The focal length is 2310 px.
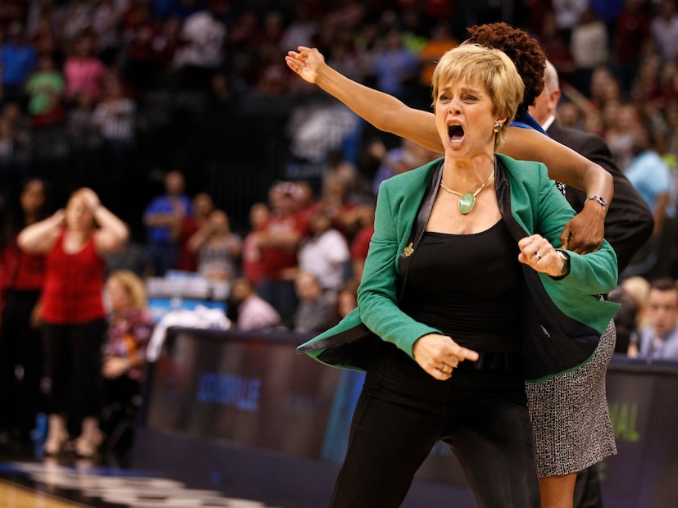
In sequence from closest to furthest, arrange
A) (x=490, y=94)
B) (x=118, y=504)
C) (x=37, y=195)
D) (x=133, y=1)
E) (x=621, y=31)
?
(x=490, y=94)
(x=118, y=504)
(x=37, y=195)
(x=621, y=31)
(x=133, y=1)

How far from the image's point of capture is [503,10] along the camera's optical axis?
30328mm

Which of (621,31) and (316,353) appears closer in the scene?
(316,353)

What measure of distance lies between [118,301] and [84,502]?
20.2ft

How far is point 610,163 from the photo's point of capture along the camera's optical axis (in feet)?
27.6

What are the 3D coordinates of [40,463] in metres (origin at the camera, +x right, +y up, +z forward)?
(-2.26, -1.59, 17.52)

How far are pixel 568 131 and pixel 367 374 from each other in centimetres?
202

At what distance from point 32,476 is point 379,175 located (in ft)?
30.0

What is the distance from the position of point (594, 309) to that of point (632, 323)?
7355 millimetres

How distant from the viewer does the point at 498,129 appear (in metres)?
6.68

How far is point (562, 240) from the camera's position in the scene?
6.41m

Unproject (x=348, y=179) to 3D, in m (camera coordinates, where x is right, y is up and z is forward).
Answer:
(0.09, 0.76, 23.62)

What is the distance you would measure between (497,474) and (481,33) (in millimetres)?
1591

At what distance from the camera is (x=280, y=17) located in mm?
34781

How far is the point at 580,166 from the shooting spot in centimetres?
721

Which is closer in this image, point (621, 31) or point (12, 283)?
point (12, 283)

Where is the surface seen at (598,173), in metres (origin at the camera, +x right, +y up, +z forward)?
(0.80, 0.25, 7.11)

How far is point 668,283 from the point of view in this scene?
14.2 m

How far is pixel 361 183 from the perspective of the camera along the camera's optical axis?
81.5 feet

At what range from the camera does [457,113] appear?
6453 millimetres

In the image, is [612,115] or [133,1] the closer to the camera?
[612,115]

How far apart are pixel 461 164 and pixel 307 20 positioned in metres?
27.2

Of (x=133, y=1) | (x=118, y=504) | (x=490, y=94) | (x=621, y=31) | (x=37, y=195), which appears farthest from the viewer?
(x=133, y=1)
